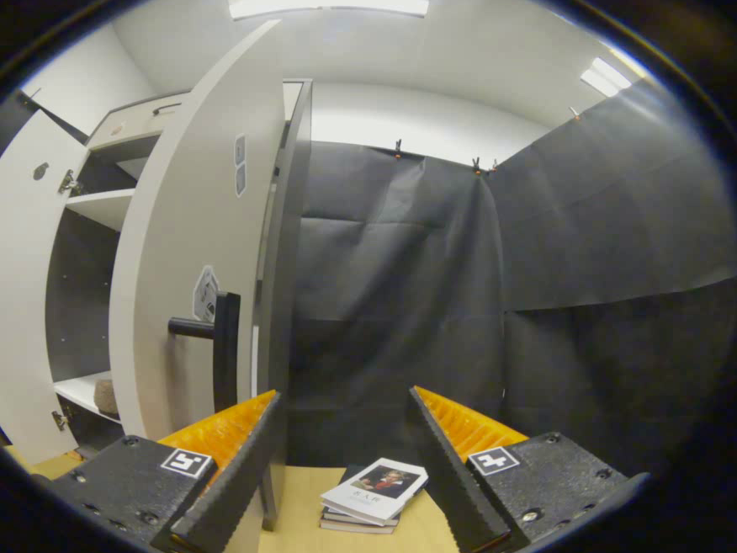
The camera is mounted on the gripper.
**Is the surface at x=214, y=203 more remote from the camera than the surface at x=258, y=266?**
No.

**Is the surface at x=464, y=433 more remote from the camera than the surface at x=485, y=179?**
No.

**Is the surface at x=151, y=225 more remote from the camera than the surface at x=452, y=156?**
No.

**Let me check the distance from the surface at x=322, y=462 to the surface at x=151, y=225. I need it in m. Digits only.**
1.095

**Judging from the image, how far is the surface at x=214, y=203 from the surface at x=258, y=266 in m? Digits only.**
0.178

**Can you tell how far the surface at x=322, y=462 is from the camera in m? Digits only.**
0.792

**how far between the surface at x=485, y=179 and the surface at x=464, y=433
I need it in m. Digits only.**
1.178

